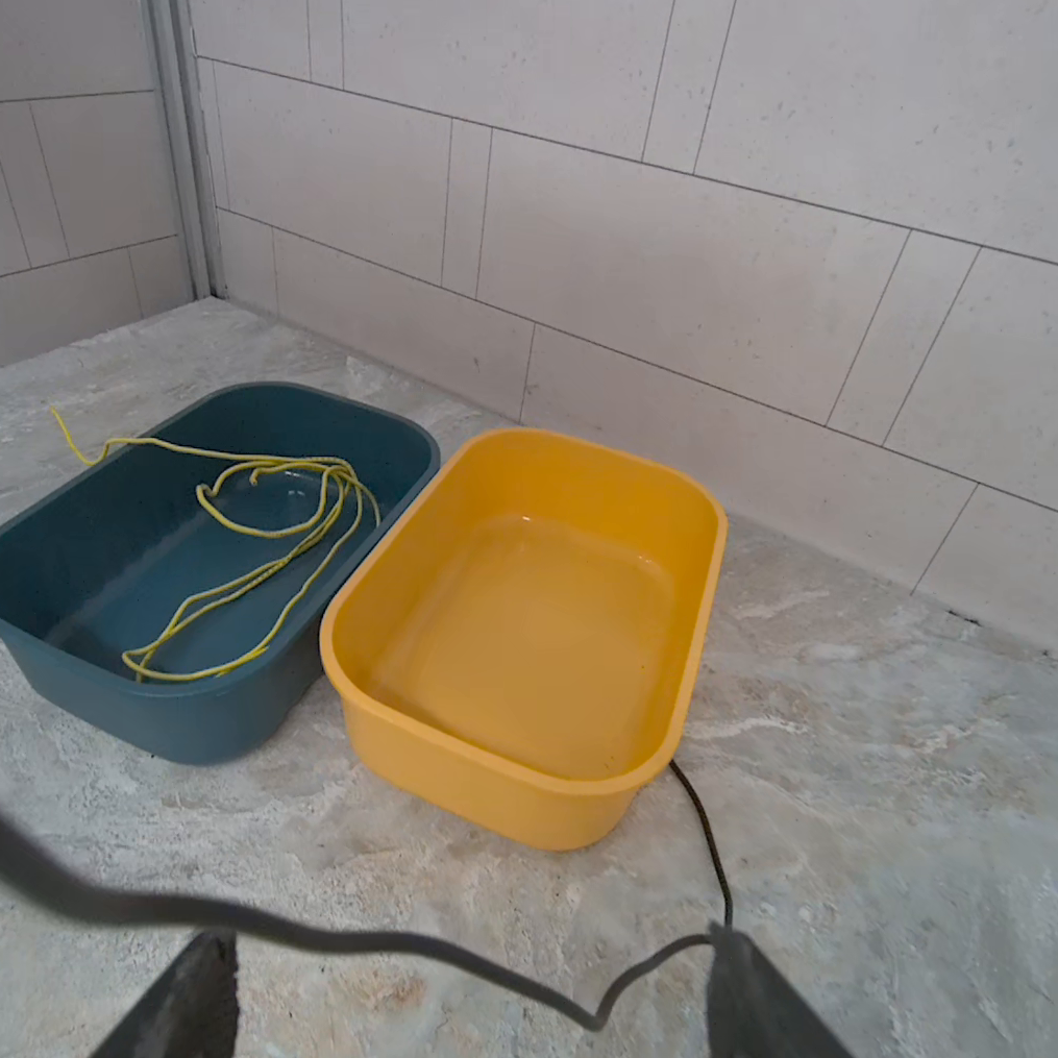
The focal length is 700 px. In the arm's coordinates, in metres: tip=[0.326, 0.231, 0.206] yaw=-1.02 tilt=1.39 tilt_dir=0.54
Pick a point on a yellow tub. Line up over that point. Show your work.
Yellow tub: at (478, 776)
Where the gripper would land: below the image
Gap right in the image ≈ 0.017 m
Gap up in the image ≈ 0.131 m
Image right, in the arm's axes = (cos(yaw), sin(yaw)) = (cos(-1.02), sin(-1.02)) = (0.523, -0.852)
Image up, in the arm's axes = (-sin(yaw), cos(yaw)) = (0.852, 0.523)
Move = gap right · image right + gap up · image up = 0.017 · (0.523, -0.852) + 0.131 · (0.852, 0.523) = (0.121, 0.054) m
New position = tip + move = (0.326, 0.231) + (0.121, 0.054) = (0.447, 0.285) m
Distance to move = √(0.121² + 0.054²) = 0.133 m
Lined up already (within 0.02 m)? 0.133 ≥ 0.02, so no
